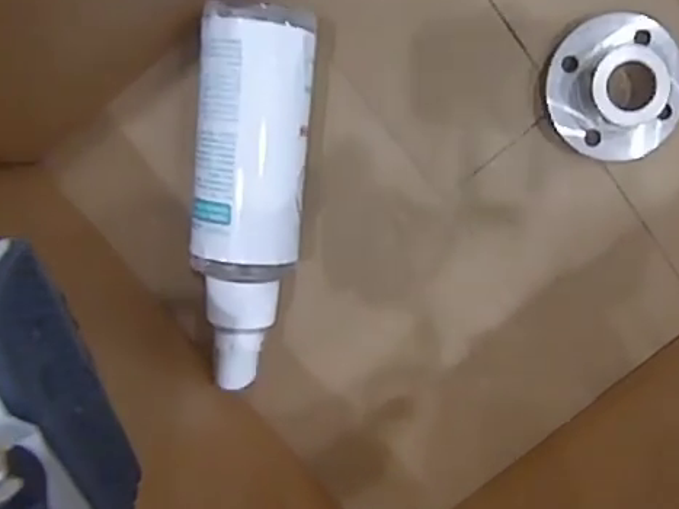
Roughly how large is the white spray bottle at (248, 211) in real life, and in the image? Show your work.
True size: about 14.1 cm
Edge pixels: (239, 391), (260, 4)
Size in pixels = sqrt((260 - 239)^2 + (391 - 4)^2) = 388 px
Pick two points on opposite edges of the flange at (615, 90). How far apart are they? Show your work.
True size: about 5.7 cm
Edge pixels: (615, 12), (615, 163)
Size in pixels = 163 - 12 = 151 px
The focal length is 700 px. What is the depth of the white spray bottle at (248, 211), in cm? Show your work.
Distance from the camera = focal length * true size / size in pixels = 700 * 14.1 / 388 = 25.4 cm
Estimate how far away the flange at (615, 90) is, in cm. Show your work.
Distance from the camera = focal length * true size / size in pixels = 700 * 5.7 / 151 = 26.4 cm
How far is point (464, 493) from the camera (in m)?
0.303
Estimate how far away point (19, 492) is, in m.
0.079
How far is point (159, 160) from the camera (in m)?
0.272
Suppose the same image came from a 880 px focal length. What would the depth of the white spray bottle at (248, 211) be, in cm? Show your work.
Distance from the camera = focal length * true size / size in pixels = 880 * 14.1 / 388 = 32.0 cm
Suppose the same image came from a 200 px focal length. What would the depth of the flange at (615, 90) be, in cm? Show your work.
Distance from the camera = focal length * true size / size in pixels = 200 * 5.7 / 151 = 7.5 cm
